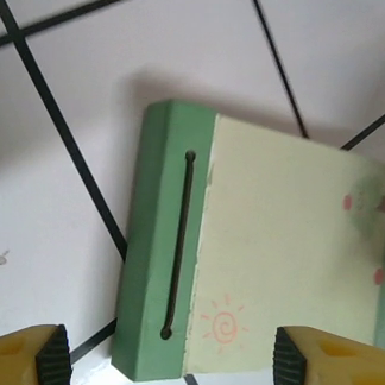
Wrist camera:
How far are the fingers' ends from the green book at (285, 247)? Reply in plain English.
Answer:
Distance from the claw tips to the green book at (285, 247) is estimated at 4.0 inches.
